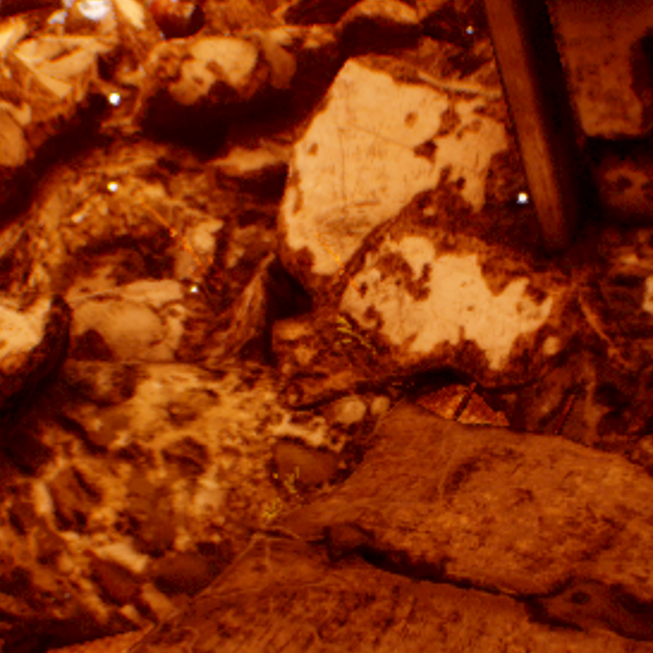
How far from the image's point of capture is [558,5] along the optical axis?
3.40 meters

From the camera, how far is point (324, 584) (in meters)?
2.62

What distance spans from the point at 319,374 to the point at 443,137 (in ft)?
6.36

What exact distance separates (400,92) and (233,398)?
8.68ft

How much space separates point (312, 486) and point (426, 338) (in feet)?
3.73

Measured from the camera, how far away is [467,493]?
2.91 m

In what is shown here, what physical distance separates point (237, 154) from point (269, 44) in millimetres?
980

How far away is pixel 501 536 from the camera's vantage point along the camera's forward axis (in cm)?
265

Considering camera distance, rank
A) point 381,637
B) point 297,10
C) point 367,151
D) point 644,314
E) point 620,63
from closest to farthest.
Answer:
1. point 381,637
2. point 620,63
3. point 644,314
4. point 367,151
5. point 297,10

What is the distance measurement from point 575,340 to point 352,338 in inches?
60.6

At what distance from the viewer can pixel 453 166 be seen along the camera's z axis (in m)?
5.34

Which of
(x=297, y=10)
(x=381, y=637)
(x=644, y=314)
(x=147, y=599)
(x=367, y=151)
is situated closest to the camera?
(x=381, y=637)

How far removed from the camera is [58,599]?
14.6 ft

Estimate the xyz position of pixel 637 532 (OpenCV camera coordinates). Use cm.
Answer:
(109, 72, 247)

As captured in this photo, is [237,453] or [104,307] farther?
[104,307]

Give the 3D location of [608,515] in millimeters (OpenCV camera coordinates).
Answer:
(1030, 687, 2595)

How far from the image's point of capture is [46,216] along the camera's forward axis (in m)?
7.29

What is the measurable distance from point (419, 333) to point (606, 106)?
5.56 ft

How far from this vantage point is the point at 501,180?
5106 millimetres

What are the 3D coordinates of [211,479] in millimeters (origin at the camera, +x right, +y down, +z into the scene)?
(-632, 903, 4490)

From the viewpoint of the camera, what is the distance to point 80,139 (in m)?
7.51

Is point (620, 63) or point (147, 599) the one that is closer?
point (620, 63)

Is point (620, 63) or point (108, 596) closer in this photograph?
point (620, 63)
